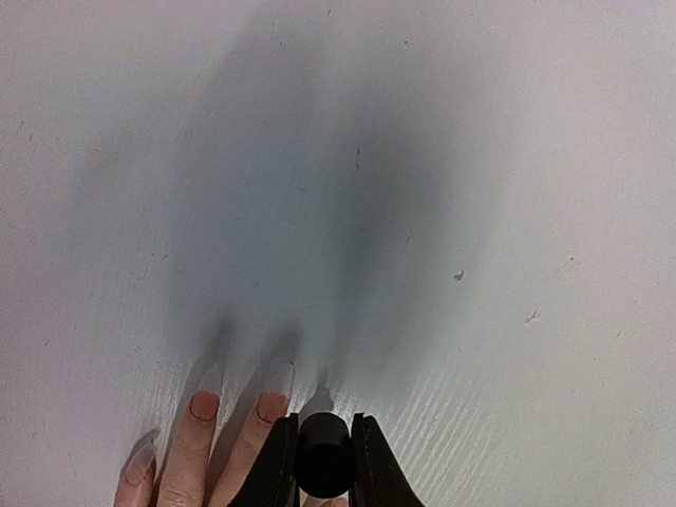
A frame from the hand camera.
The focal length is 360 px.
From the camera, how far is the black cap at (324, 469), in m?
0.068
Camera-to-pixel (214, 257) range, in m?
0.130
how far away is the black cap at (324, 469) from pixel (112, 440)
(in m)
0.121
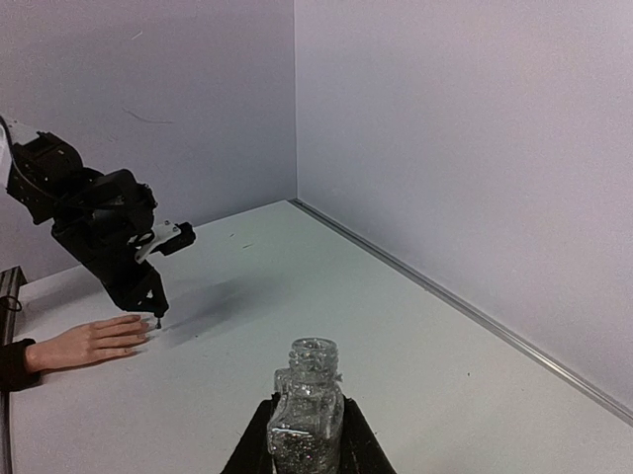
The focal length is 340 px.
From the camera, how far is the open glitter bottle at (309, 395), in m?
0.078
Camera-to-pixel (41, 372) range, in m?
0.383
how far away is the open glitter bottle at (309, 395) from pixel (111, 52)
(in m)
0.717
